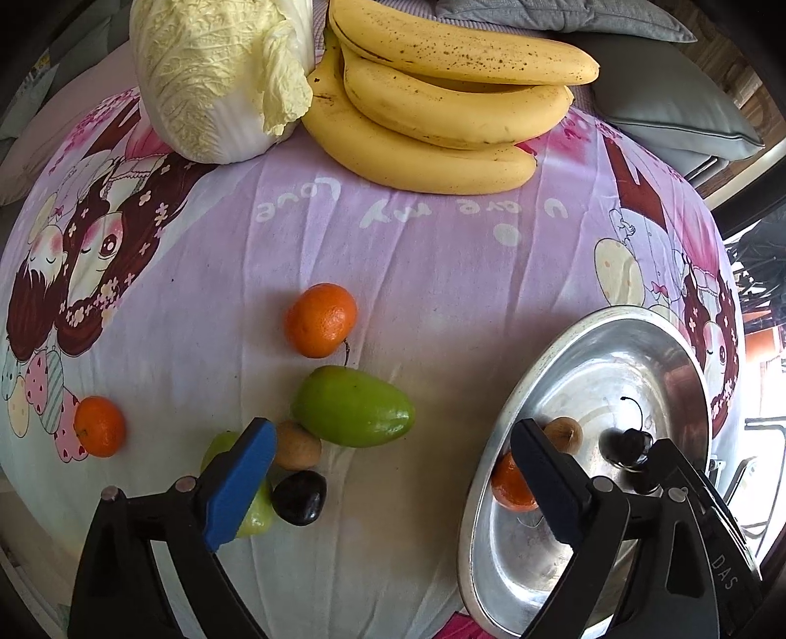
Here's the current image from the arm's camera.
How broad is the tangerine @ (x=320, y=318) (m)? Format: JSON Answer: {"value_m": 0.035}
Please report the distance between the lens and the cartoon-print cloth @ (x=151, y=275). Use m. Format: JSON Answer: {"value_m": 0.150}
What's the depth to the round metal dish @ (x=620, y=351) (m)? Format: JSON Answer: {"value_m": 0.158}
